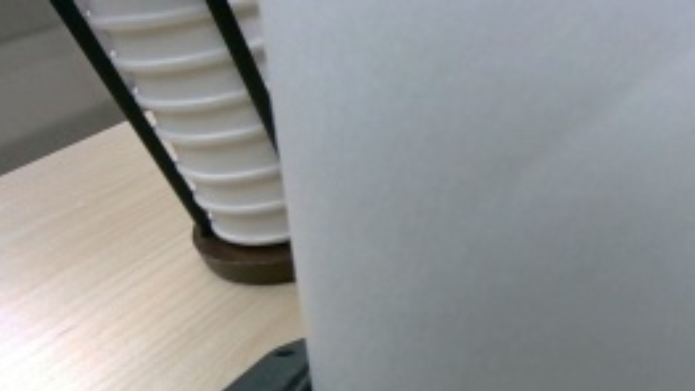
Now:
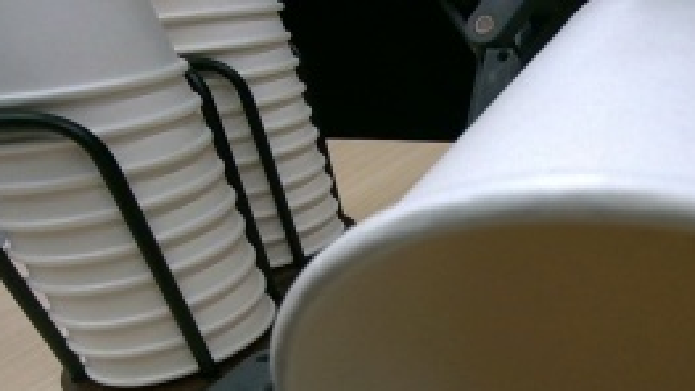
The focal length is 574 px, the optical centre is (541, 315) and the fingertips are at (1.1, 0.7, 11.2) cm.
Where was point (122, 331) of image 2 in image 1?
[240, 186]
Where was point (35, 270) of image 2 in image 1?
[160, 118]
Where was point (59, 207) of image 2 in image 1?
[173, 44]
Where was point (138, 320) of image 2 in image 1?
[253, 176]
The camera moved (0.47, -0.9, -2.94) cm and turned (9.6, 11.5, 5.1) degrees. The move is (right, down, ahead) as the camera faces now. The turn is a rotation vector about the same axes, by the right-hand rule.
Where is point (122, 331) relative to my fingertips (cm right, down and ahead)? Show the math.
In image 1: (240, 186)
Lens distortion: small
Corrected for the turn = (240, 186) rotated by (-9.6, -11.5, -5.1) degrees = (74, 309)
Disparity in x = 74 - 122 = -48 px
Pixels from centre = 74 - 541 = -467 px
Depth = (focal length * move right - pixels from centre * move ahead) / disparity = (574 * 0.47 - (-467) * (-2.94)) / (-48) = (269.78 - 1372.98) / (-48) = -1103.2 / (-48) = 23.0 cm
Right of the camera: about -17.0 cm
Down from the camera: about 0.6 cm
Offset = (right, down, depth) - fingertips = (-17.0, 0.6, 23.0) - (1.1, 0.7, 11.2) = (-18.1, -0.1, 11.8) cm
Between the fingers? no
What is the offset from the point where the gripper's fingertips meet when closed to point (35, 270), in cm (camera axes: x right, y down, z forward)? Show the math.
In image 1: (160, 118)
Lens distortion: small
Corrected for the turn = (160, 118) rotated by (-9.6, -11.5, -5.1) degrees = (-27, 240)
Disparity in x = -27 - 35 = -62 px
Pixels from centre = -27 - 541 = -568 px
Depth = (focal length * move right - pixels from centre * move ahead) / disparity = (574 * 0.47 - (-568) * (-2.94)) / (-62) = (269.78 - 1669.92) / (-62) = -1400.14 / (-62) = 22.6 cm
Right of the camera: about -20.2 cm
Down from the camera: about -1.8 cm
Offset = (right, down, depth) - fingertips = (-20.2, -1.8, 22.6) - (1.1, 0.7, 11.2) = (-21.3, -2.5, 11.4) cm
Between the fingers? no
